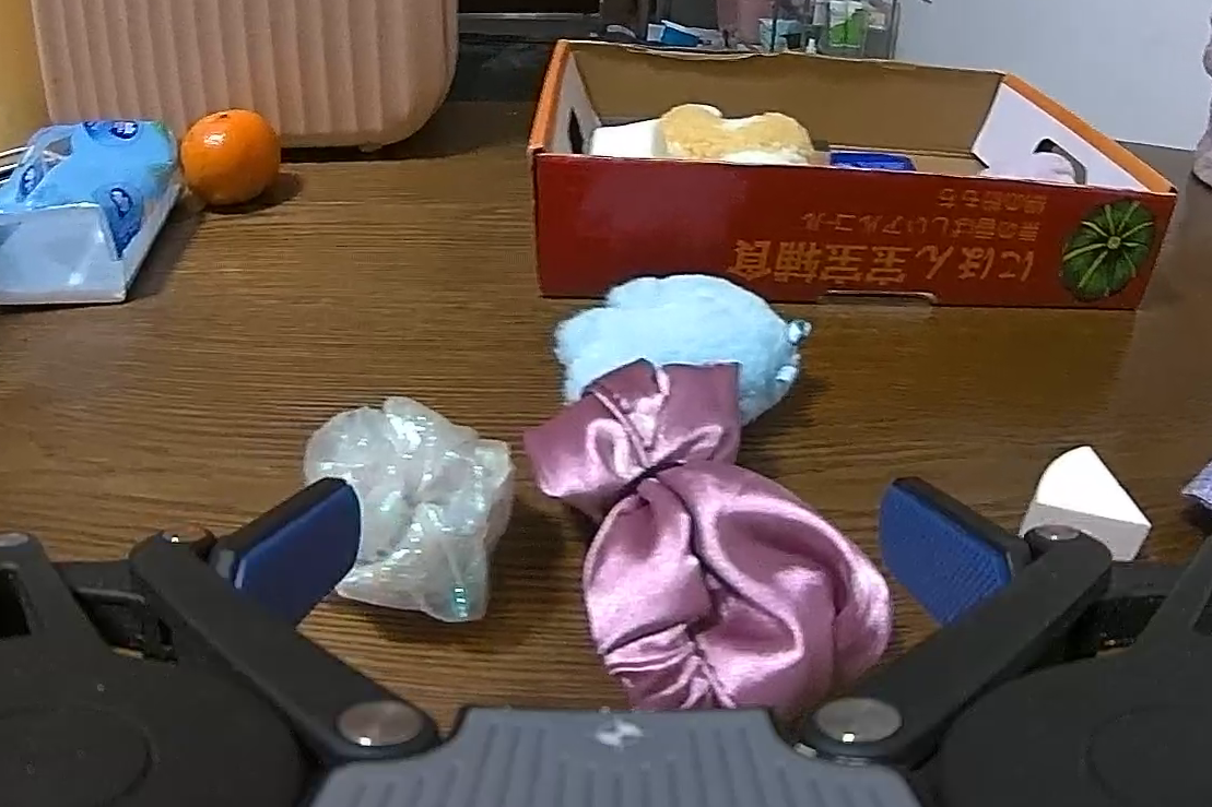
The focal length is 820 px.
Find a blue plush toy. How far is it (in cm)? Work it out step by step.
Pixel: (659, 317)
Edge pixels: (557, 329), (799, 357)
Size in pixels = √((799 - 557)² + (357 - 329)²) = 244 px
Physical size ≈ 9.2 cm
Depth = focal length · physical size / size in pixels = 820 · 9.2 / 244 = 30.9 cm
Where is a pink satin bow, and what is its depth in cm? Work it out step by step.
Pixel: (720, 597)
Edge pixels: (590, 623), (783, 489)
Size in pixels = √((783 - 590)² + (623 - 489)²) = 235 px
Physical size ≈ 5.9 cm
Depth = focal length · physical size / size in pixels = 820 · 5.9 / 235 = 20.6 cm
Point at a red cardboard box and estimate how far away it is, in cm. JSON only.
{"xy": [944, 233], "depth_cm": 35.9}
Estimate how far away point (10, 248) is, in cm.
32.5
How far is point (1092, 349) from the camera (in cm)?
35.1
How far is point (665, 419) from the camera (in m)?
0.231
